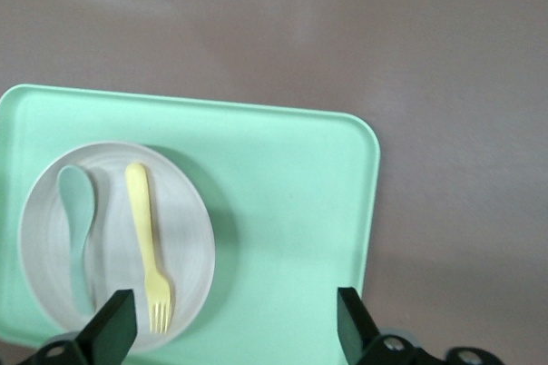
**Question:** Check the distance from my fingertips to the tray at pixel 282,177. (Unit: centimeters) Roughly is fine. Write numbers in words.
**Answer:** Sixteen centimetres.

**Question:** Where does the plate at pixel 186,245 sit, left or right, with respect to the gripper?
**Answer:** Left.

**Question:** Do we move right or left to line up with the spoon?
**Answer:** Left.

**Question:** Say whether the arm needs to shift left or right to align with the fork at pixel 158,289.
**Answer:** Left.

